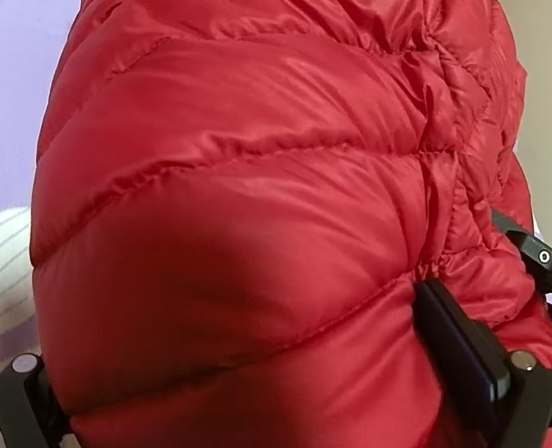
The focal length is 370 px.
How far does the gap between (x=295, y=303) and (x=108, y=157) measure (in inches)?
1.76

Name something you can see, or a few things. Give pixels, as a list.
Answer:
- red puffer jacket (276, 165)

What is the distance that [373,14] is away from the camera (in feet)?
0.277

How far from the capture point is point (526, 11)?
95.3 cm

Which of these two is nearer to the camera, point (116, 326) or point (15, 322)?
point (116, 326)

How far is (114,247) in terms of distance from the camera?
6.4 centimetres

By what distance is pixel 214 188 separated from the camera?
63 mm

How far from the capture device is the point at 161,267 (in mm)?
62

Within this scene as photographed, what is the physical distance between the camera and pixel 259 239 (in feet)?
0.206

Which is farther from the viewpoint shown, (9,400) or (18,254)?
(18,254)

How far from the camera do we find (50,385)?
0.072 meters

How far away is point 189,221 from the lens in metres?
0.062

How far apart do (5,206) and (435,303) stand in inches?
7.20

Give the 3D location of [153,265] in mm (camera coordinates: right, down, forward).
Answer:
(-21, 8, 62)

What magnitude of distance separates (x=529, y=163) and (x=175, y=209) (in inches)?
51.01

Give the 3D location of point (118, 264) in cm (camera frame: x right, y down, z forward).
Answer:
(-2.9, 0.8, 6.4)
